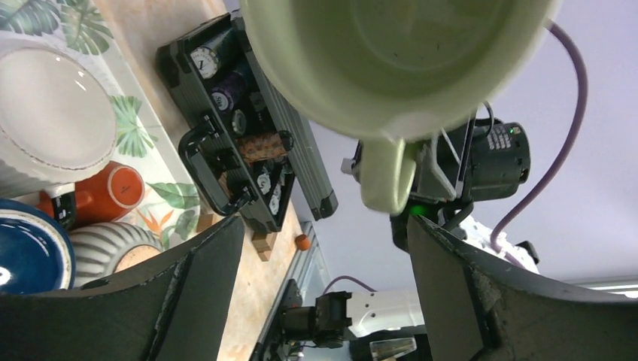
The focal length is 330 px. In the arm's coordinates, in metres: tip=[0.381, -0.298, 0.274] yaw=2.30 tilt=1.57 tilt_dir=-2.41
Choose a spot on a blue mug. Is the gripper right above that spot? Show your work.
Blue mug: pixel (36, 250)
Where the gripper would land: (72, 274)
Offset right in the image ~ -0.024 m
Offset up in the image ~ 0.004 m
Image right, in the arm's axes = (cos(yaw), sin(yaw)) = (cos(2.30), sin(2.30)) = (-0.666, 0.746)
Image up, in the arm's axes = (-sin(yaw), cos(yaw)) = (-0.746, -0.666)
Move = offset right * image right + offset up * image up = -0.024 * (-0.666, 0.746) + 0.004 * (-0.746, -0.666) = (0.013, -0.021) m
New position = tip + move = (0.381, -0.298) + (0.013, -0.021) = (0.394, -0.319) m
Length of the move = sqrt(0.013**2 + (-0.021)**2) = 0.025 m
Lined up (within 0.02 m)? 0.025 >= 0.02, so no
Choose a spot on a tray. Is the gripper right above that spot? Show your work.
Tray: pixel (62, 24)
Where the gripper would land: (72, 274)
Offset right in the image ~ -0.079 m
Offset up in the image ~ 0.229 m
Image right, in the arm's axes = (cos(yaw), sin(yaw)) = (cos(2.30), sin(2.30)) = (-0.666, 0.746)
Image up, in the arm's axes = (-sin(yaw), cos(yaw)) = (-0.746, -0.666)
Move = offset right * image right + offset up * image up = -0.079 * (-0.666, 0.746) + 0.229 * (-0.746, -0.666) = (-0.118, -0.211) m
New position = tip + move = (0.381, -0.298) + (-0.118, -0.211) = (0.263, -0.509) m
Length of the move = sqrt((-0.118)**2 + (-0.211)**2) = 0.242 m
Lined up (within 0.02 m)? 0.242 >= 0.02, so no
